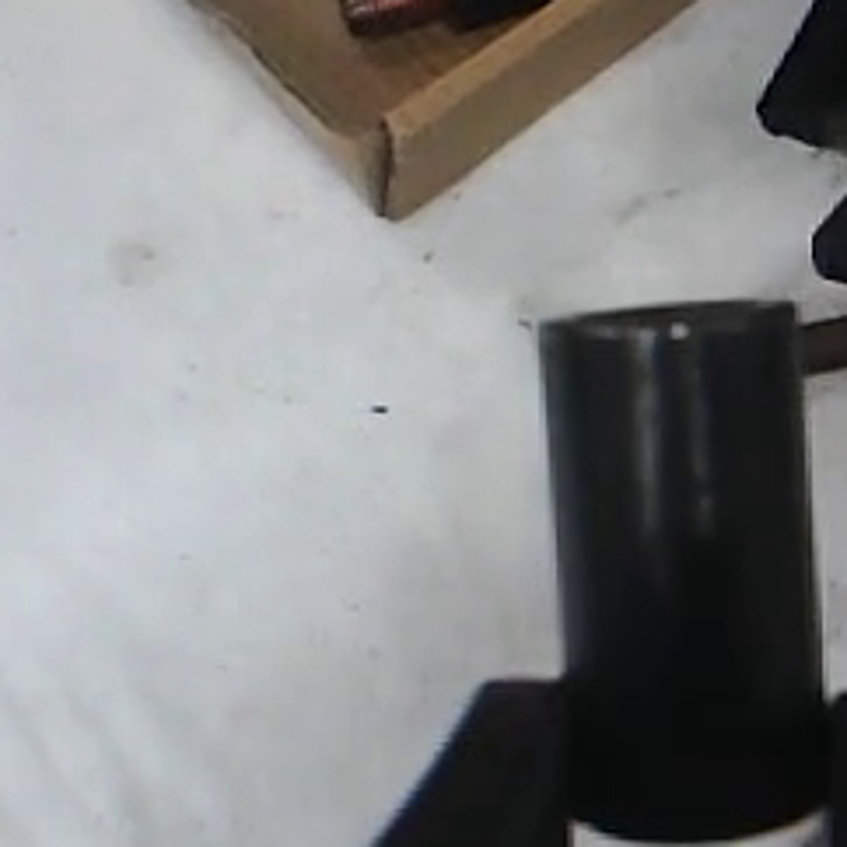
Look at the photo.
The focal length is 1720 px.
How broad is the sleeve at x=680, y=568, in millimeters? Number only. 17
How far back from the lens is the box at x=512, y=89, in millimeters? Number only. 305
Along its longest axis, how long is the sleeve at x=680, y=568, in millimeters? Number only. 34
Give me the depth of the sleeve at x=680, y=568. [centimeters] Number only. 11
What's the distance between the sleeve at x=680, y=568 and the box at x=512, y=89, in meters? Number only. 0.21
